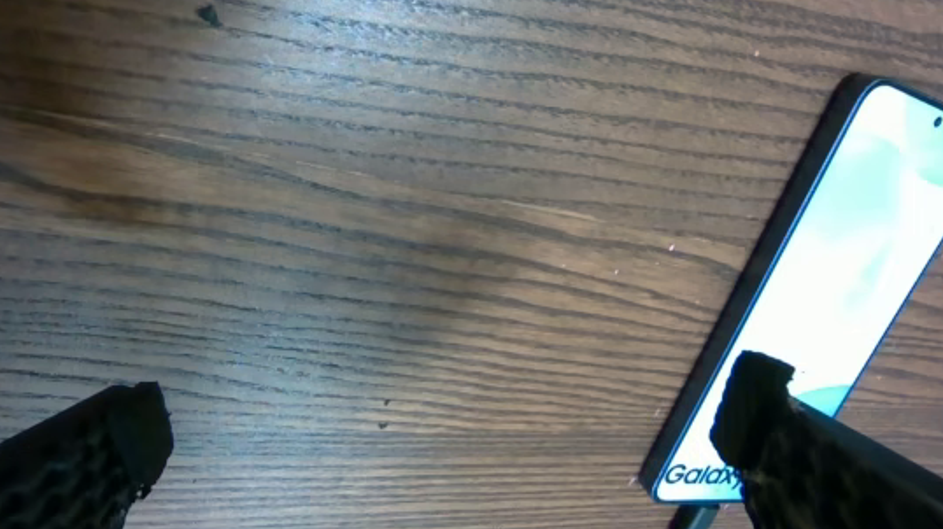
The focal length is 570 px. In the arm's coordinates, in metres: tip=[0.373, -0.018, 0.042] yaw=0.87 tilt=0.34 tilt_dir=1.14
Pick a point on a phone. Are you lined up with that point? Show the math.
Phone: at (884, 181)
Going straight down, the gripper lands at: (354, 283)
Gap right in the picture ≈ 0.167 m
Gap up in the picture ≈ 0.014 m
Picture right, in the arm's axes = (cos(yaw), sin(yaw)) = (cos(0.87), sin(0.87)) = (0.645, 0.764)
Picture up, in the arm's axes = (-sin(yaw), cos(yaw)) = (-0.764, 0.645)
Move = gap right × picture right + gap up × picture up = 0.167 × (0.645, 0.764) + 0.014 × (-0.764, 0.645) = (0.097, 0.137) m
Target = tip + move = (0.373, -0.018) + (0.097, 0.137) = (0.470, 0.119) m
Distance to move = √(0.097² + 0.137²) = 0.168 m
Lined up (within 0.02 m)? 0.168 ≥ 0.02, so no
